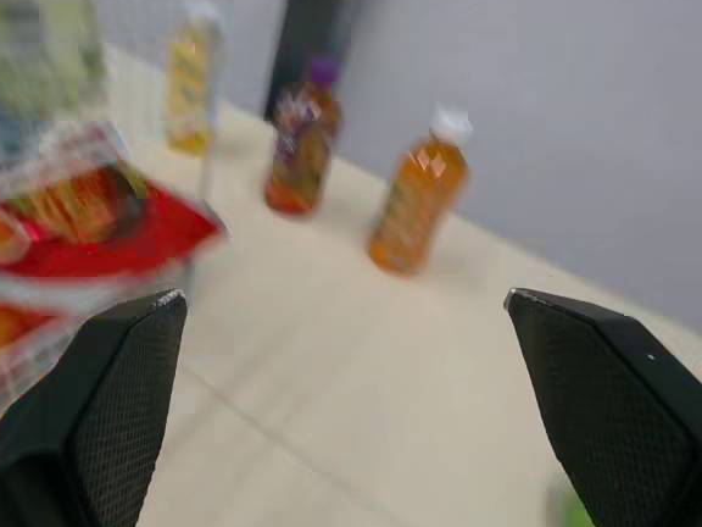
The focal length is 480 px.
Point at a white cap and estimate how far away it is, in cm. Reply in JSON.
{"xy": [451, 126], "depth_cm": 40.6}
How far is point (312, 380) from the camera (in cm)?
34.9
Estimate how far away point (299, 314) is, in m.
0.393
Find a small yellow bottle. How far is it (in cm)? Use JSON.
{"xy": [196, 49], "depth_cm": 47.2}
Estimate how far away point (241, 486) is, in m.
0.280
